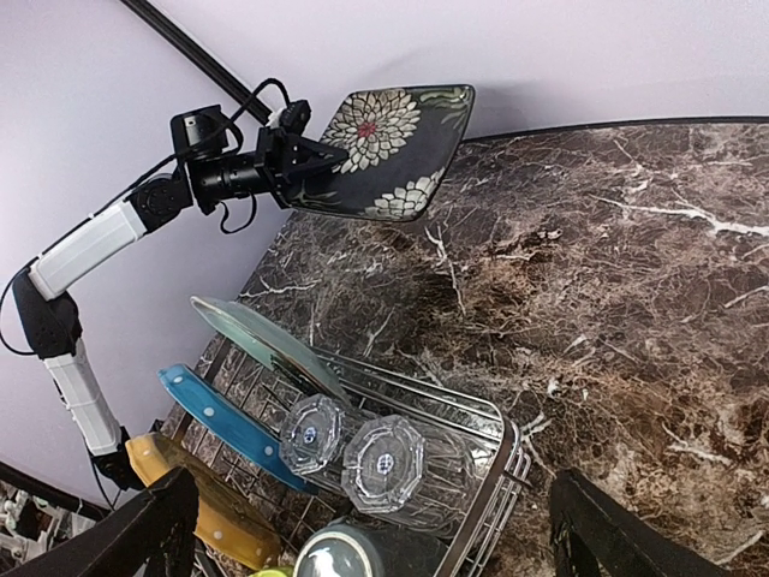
Q: distance camera the yellow plate @ [231, 525]
Give it in centimeters. No need to be exact. Spell it out.
A: Twenty-nine centimetres
Q: What vertical correction in the tool frame aligns the tool tip with the yellow plate @ [231, 525], in centimeters? No need to be exact. Spell it out.
A: Down twenty-one centimetres
Q: Must the end effector translate rightward to align with the yellow plate @ [231, 525]? Return a boolean.
A: False
